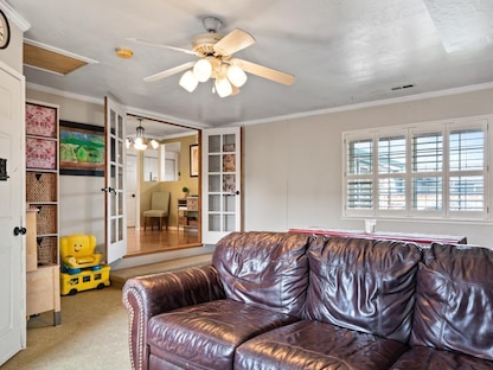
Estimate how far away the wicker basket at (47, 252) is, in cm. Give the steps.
Opposite edges: (47, 236), (47, 265)
Physical size ≈ 32.8 cm
Apparent size = 265 − 236 = 29 px
Focal length ≈ 350 px
Depth = focal length × physical size / apparent size = 350 × 32.8 / 29 = 395.9 cm
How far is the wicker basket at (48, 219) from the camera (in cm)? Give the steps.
Opposite edges: (47, 204), (47, 234)
Physical size ≈ 33.9 cm
Apparent size = 234 − 204 = 30 px
Depth = focal length × physical size / apparent size = 350 × 33.9 / 30 = 395.5 cm
